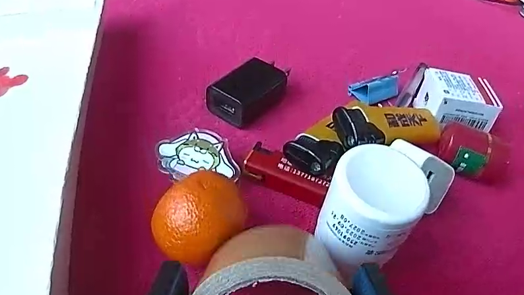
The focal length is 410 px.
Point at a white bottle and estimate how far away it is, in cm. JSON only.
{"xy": [369, 206], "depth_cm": 13.3}
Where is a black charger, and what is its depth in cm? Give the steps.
Pixel: (248, 90)
Opposite edges: (213, 115), (281, 69)
Apparent size = sqrt((281 - 213)^2 + (115 - 69)^2) = 82 px
True size ≈ 5.1 cm
Depth = focal length * true size / apparent size = 410 * 5.1 / 82 = 25.5 cm
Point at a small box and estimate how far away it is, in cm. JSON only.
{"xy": [461, 94], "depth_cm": 23.9}
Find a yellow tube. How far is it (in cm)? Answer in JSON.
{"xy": [405, 127], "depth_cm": 22.2}
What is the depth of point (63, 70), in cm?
25.4
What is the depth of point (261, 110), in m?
0.24
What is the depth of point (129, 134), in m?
0.22
